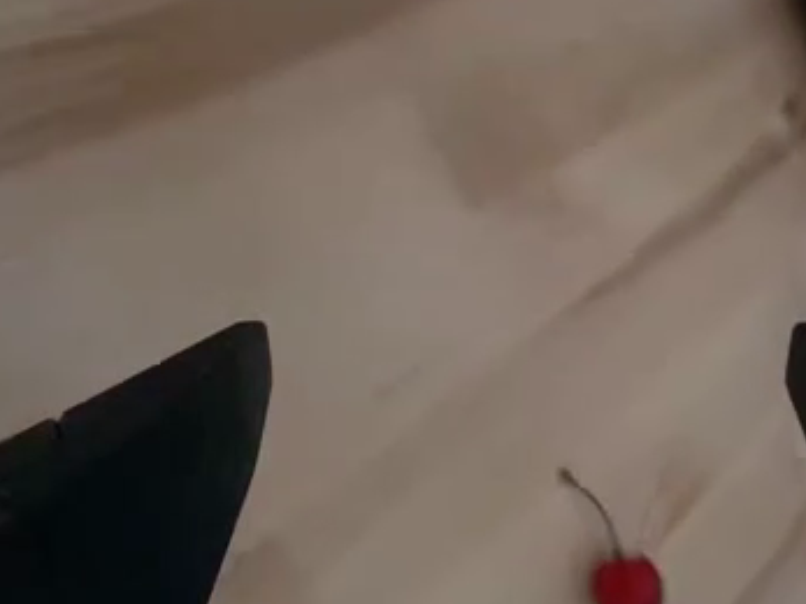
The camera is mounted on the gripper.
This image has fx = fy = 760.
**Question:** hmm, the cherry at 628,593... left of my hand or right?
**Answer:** right

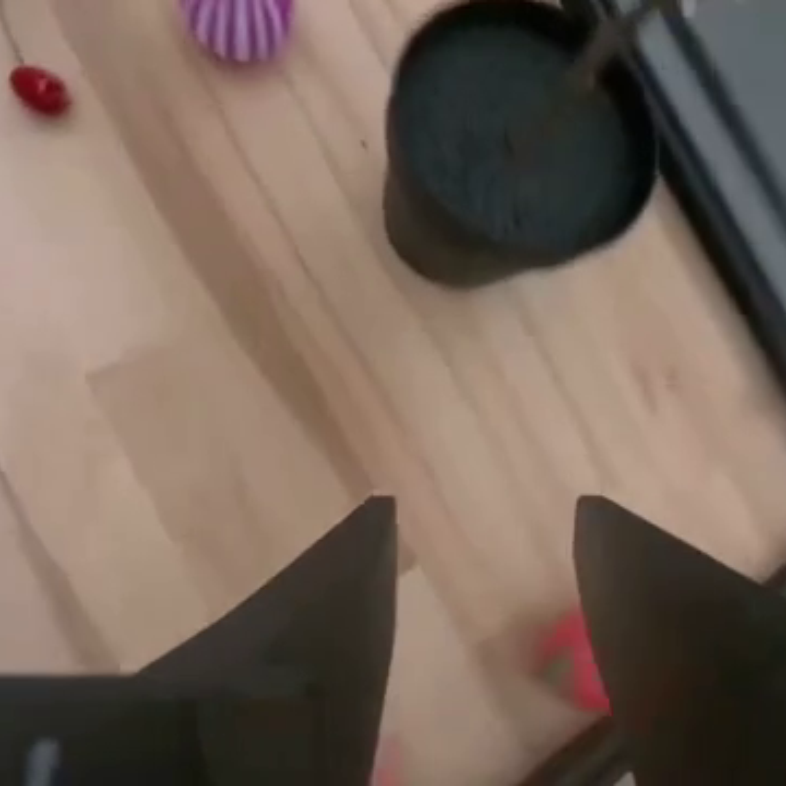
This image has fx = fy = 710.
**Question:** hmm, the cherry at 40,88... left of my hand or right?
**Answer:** left

